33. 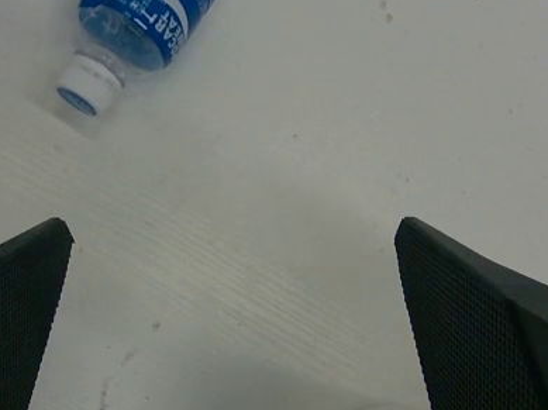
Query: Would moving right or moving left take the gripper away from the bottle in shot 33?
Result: right
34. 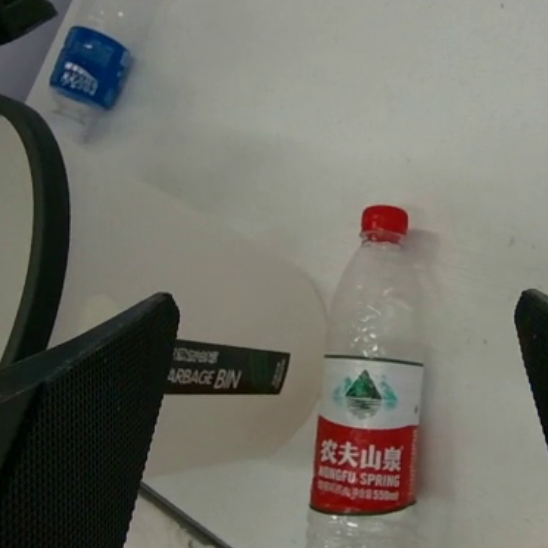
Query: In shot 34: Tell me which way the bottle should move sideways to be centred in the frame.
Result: left
